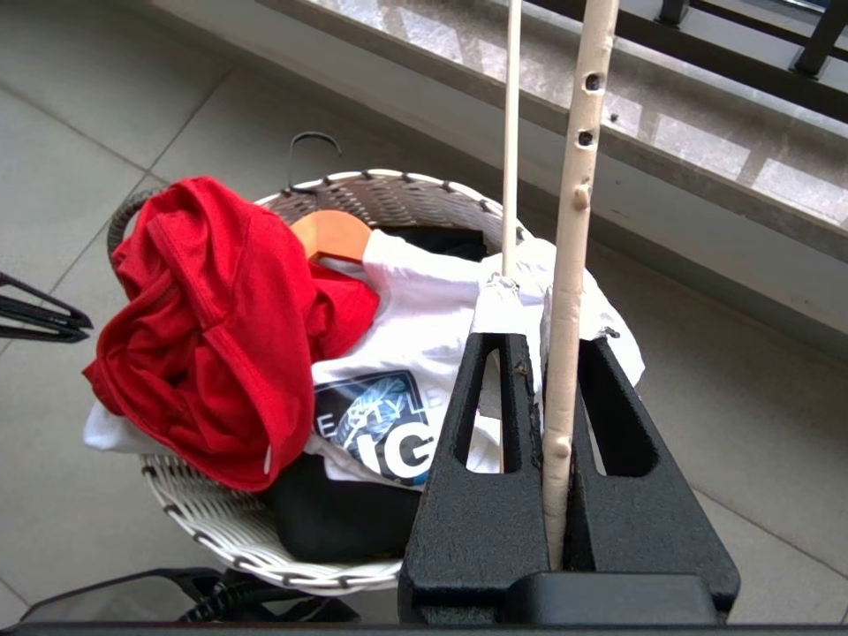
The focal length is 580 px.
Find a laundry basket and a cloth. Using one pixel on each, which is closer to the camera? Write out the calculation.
Laundry basket: at (392, 197), depth: about 52.9 cm
Cloth: at (238, 312), depth: about 40.0 cm
Depths: 40.0 < 52.9
Answer: cloth
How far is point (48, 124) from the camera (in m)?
1.046
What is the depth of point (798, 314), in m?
0.681
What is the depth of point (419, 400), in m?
0.453
